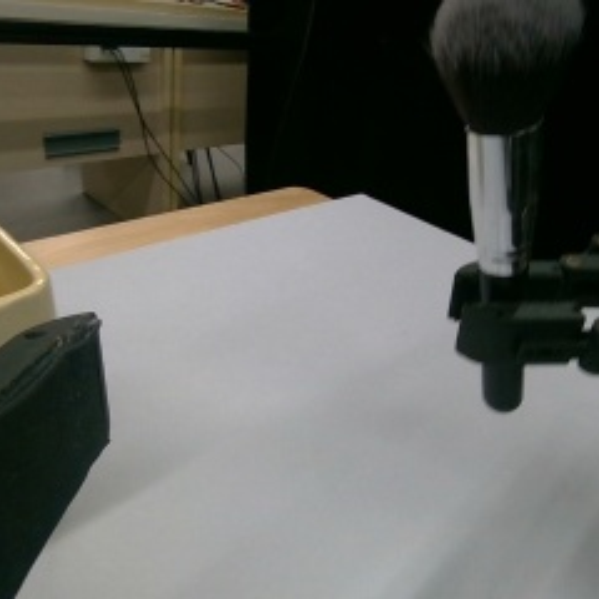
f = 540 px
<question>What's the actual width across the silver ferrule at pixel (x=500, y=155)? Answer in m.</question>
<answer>0.019</answer>
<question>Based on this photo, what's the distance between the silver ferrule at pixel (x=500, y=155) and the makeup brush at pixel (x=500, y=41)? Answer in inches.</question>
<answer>1.3</answer>
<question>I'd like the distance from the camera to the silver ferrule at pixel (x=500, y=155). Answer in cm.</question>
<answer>15.3</answer>
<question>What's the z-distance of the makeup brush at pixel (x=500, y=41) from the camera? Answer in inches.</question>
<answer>5.0</answer>
